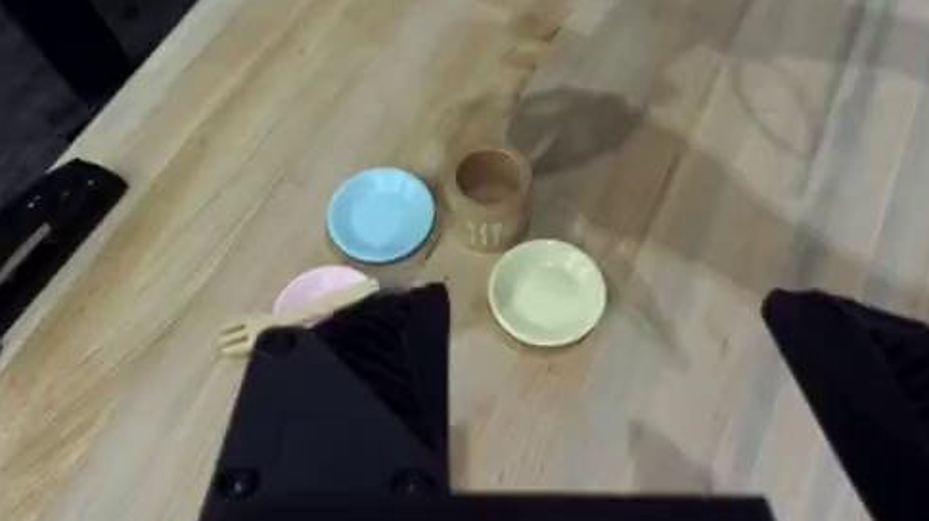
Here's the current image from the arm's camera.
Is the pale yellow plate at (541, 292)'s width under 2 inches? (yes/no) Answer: no
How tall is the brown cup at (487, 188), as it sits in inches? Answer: 2.3 inches
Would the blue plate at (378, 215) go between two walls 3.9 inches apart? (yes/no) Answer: yes
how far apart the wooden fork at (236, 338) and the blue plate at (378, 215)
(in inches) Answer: 5.3 inches
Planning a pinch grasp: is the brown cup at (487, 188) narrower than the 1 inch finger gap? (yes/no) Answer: no
